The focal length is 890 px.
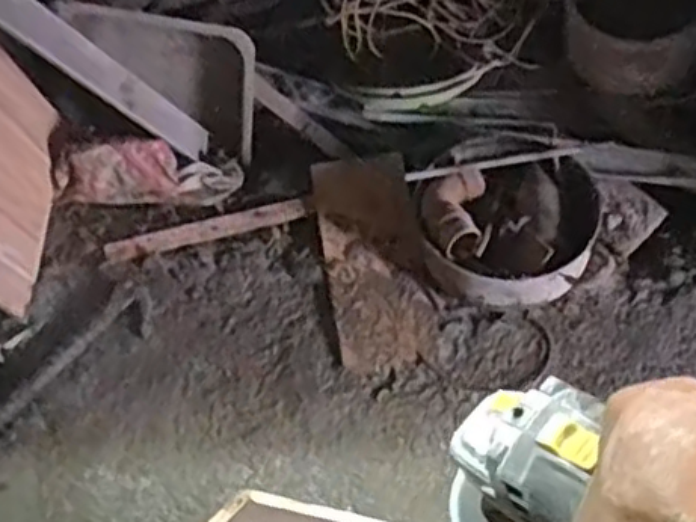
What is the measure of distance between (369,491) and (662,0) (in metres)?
0.86

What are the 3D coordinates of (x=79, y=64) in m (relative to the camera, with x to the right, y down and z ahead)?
(-0.404, -0.296, 1.347)

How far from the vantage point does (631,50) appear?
141.3 centimetres

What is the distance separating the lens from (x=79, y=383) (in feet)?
4.36

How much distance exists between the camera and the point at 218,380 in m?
1.33

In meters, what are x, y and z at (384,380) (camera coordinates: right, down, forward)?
(0.054, 0.180, 1.325)

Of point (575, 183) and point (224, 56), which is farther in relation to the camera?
point (224, 56)

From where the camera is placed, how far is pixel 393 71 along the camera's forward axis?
151.3 centimetres

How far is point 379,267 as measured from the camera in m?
1.41

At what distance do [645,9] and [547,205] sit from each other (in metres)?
0.35

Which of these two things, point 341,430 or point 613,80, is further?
point 613,80

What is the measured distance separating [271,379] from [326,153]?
398mm

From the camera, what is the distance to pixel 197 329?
136.7 centimetres

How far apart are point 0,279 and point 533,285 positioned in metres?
0.79

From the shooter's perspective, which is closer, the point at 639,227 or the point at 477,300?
the point at 477,300

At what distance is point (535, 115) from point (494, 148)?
0.12m

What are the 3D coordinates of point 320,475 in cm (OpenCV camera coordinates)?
(-3.8, 30.4, 125.3)

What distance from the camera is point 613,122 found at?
146.9 centimetres

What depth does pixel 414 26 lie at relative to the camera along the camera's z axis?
1472mm

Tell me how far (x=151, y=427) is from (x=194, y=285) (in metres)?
0.24

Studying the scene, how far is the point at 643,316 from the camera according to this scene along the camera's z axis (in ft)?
4.55
